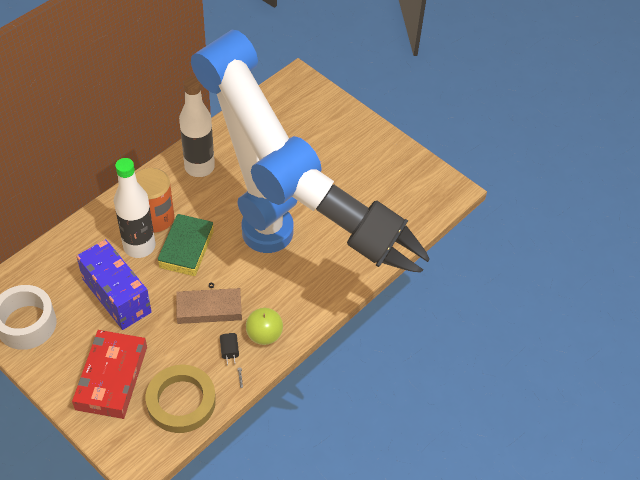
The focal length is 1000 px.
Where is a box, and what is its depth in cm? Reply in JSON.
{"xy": [114, 284], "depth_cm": 172.7}
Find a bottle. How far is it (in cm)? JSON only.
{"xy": [196, 131], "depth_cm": 186.7}
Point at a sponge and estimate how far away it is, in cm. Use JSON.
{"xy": [186, 245], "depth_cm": 184.0}
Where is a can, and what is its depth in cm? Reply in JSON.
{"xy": [157, 197], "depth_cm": 180.7}
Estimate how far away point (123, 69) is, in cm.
228.8
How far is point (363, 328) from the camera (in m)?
2.752
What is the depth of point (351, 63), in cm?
336.3
